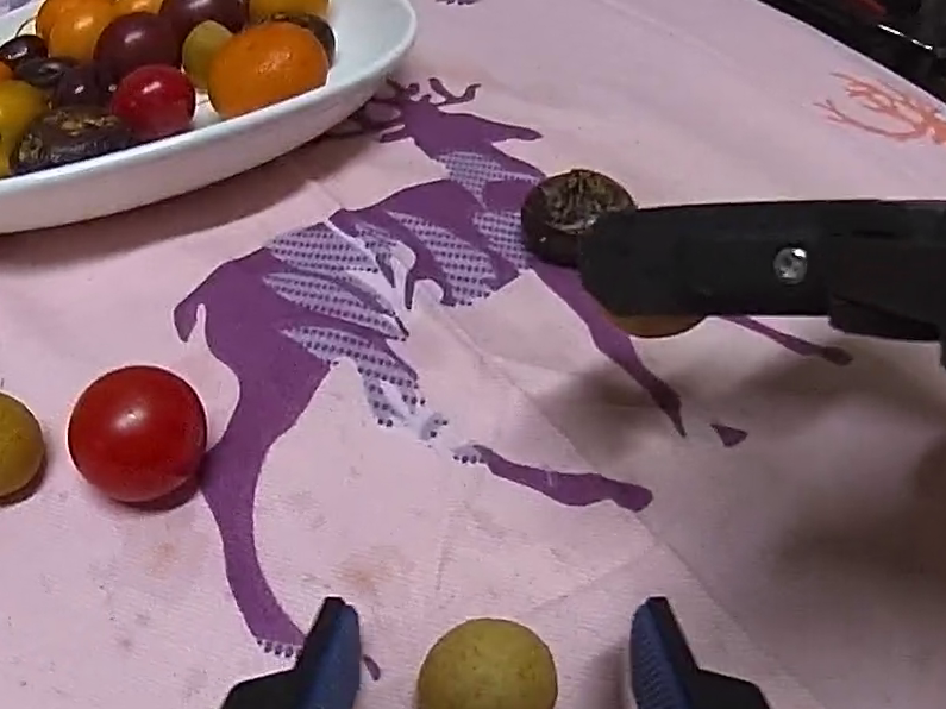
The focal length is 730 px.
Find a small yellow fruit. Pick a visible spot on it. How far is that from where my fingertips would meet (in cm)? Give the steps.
Where the fingertips would meet: pixel (491, 630), depth: about 13.1 cm
Small yellow fruit: pixel (486, 683), depth: about 11.5 cm
Ahead = object depth - fingertip depth = 11.5 - 13.1 = -1.6 cm
Right of the fingertips: about -0.1 cm
Down from the fingertips: about 0.5 cm
Distance = sqrt(ahead^2 + right^2 + down^2) = sqrt((-1.6)^2 + (-0.1)^2 + 0.5^2) = 1.7 cm
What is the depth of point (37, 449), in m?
0.145
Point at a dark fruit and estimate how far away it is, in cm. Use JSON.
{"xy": [69, 135], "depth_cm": 18.8}
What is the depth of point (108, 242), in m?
0.202
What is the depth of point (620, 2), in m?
0.387
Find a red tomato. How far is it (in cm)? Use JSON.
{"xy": [135, 431], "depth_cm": 13.7}
